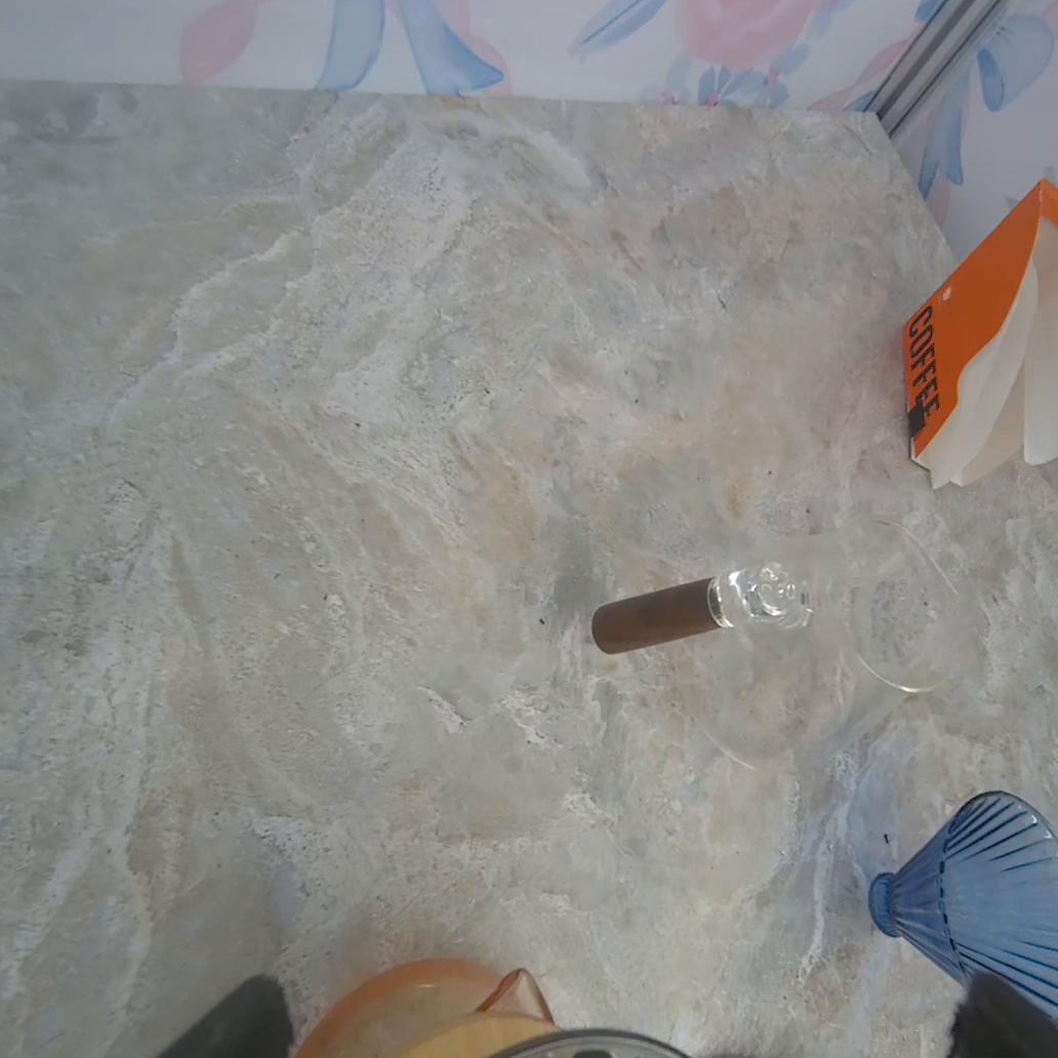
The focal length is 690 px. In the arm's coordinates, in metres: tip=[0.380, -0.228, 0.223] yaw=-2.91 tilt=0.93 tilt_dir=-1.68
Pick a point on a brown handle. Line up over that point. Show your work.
Brown handle: at (650, 619)
Where the gripper would land: (398, 953)
Offset right in the picture ≈ 0.081 m
Offset up in the picture ≈ 0.123 m
Picture right, in the arm's axes = (cos(yaw), sin(yaw)) = (cos(-2.91), sin(-2.91)) = (-0.973, -0.230)
Picture up, in the arm's axes = (-sin(yaw), cos(yaw)) = (0.230, -0.973)
Move = offset right · picture right + offset up · picture up = 0.081 · (-0.973, -0.230) + 0.123 · (0.230, -0.973) = (-0.051, -0.138) m
Goal = tip + move = (0.380, -0.228) + (-0.051, -0.138) = (0.329, -0.366) m
Distance to move = √((-0.051)² + (-0.138)²) = 0.147 m
Lined up to begin with (within 0.02 m)? 0.147 ≥ 0.02, so no
